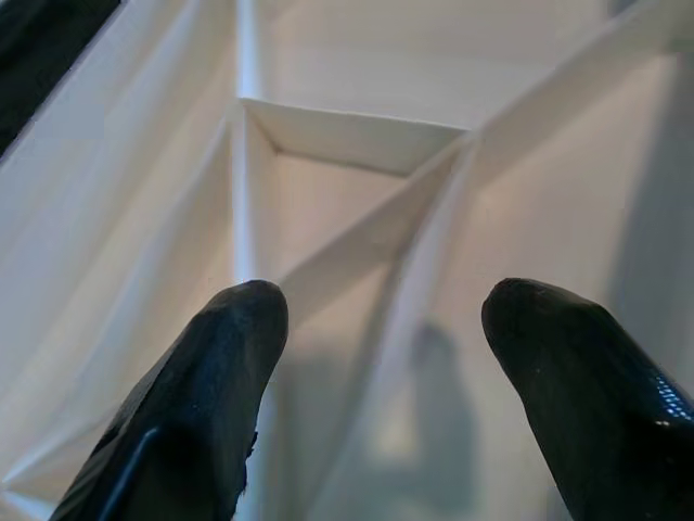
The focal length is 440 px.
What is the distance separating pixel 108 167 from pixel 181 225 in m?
0.05

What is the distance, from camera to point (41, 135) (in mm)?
203

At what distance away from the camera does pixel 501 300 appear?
0.319ft

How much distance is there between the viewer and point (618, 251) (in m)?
0.13

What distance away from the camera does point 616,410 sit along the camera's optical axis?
2.41 inches

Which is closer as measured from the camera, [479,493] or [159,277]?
[479,493]

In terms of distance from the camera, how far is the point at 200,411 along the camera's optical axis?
0.06m

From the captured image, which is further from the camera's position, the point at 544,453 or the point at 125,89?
the point at 125,89

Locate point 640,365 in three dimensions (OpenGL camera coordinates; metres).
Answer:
(0.042, -0.015, -0.063)

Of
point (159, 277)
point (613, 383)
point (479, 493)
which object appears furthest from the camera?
point (159, 277)

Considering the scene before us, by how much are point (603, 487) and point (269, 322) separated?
0.06 m

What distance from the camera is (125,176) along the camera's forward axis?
0.596 feet

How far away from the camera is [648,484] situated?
0.188ft

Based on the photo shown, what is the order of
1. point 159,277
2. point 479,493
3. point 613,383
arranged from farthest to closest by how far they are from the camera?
1. point 159,277
2. point 479,493
3. point 613,383

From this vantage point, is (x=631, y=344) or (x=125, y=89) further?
(x=125, y=89)

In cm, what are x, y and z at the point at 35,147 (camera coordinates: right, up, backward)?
(-14.5, 5.1, -20.1)

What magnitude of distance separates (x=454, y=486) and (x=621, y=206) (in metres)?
0.10

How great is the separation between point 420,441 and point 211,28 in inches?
7.67

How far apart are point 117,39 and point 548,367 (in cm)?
23.6

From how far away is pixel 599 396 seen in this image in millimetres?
64

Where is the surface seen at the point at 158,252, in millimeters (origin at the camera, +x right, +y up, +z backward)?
(-71, 2, -163)

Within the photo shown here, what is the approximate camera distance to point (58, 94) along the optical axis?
0.21 m

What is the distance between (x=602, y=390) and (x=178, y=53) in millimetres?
211
